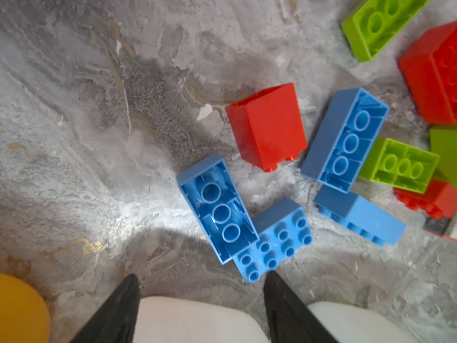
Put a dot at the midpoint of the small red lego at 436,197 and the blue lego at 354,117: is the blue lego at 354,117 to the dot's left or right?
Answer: Left.
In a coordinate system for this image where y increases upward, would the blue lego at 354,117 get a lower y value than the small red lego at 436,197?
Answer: No.
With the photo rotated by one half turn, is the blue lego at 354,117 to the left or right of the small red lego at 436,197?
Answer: Right.
